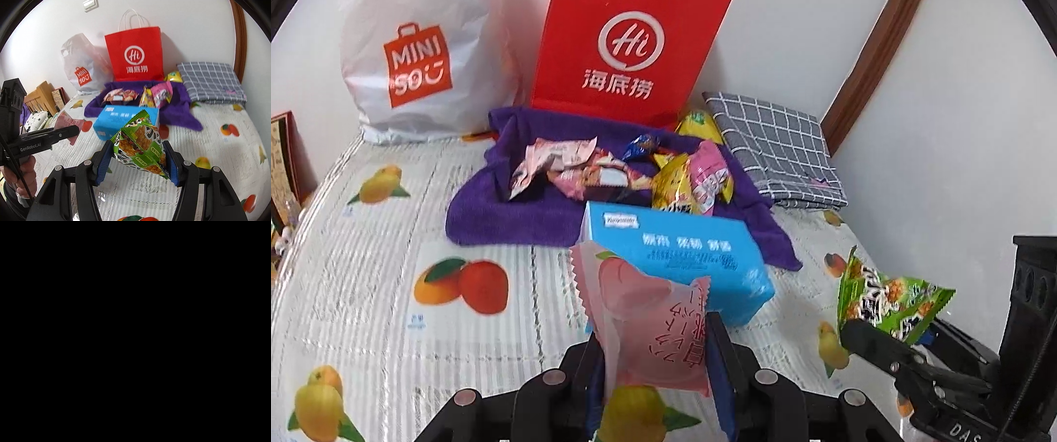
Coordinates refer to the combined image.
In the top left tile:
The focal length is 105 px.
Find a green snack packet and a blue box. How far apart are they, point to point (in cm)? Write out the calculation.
Green snack packet: at (142, 144), depth ≈ 8.9 cm
Blue box: at (118, 119), depth ≈ 24.5 cm
Gap across the image ≈ 5.3 cm
Depth gap = 24.5 - 8.9 = 15.6 cm
Distance = √(gap across the image² + depth gap²) = √(5.3² + 15.6²) = 16.5 cm
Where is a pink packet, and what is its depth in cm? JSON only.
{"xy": [71, 123], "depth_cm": 15.7}
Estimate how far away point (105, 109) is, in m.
0.285
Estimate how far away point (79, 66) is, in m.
0.398
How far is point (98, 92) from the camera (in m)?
0.509
